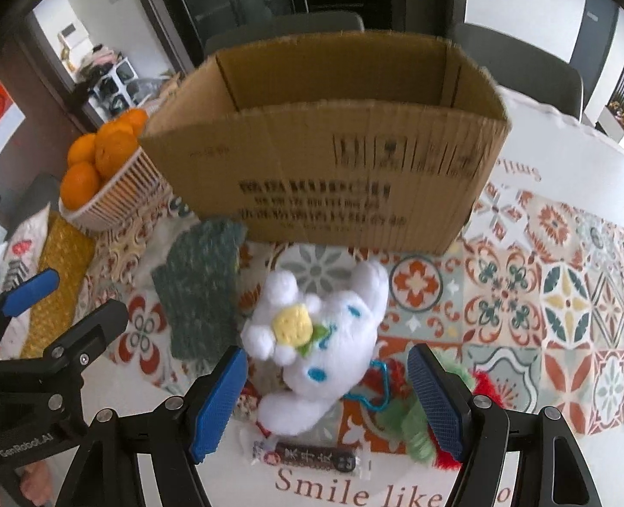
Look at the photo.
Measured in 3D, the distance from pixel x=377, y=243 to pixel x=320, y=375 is 5 inches.
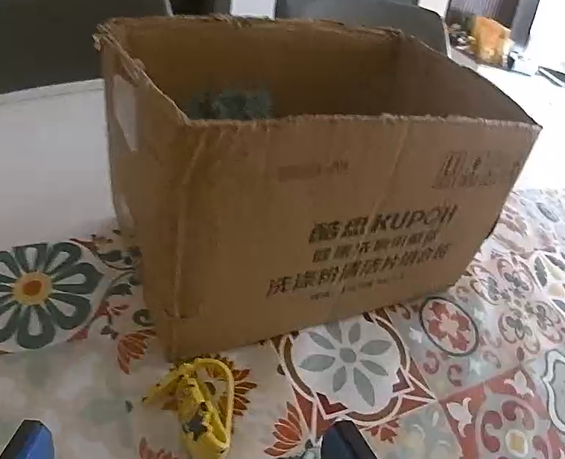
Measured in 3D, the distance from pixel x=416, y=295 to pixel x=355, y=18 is 22 inches.
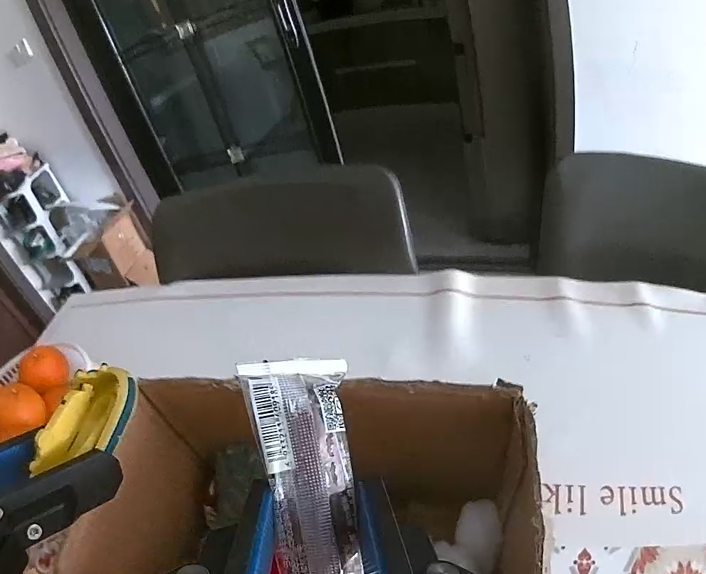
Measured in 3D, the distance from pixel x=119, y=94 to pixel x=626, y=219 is 63 inches.
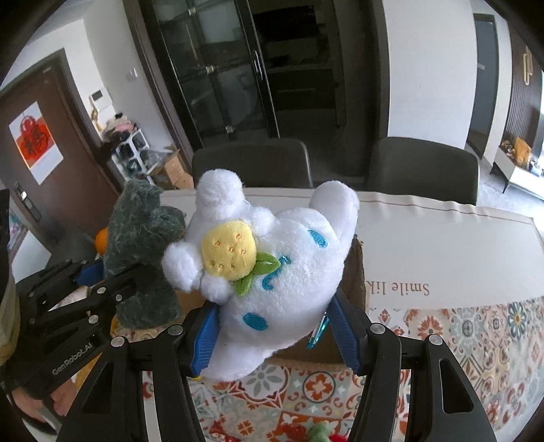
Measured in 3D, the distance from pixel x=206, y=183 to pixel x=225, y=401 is 13 inches.
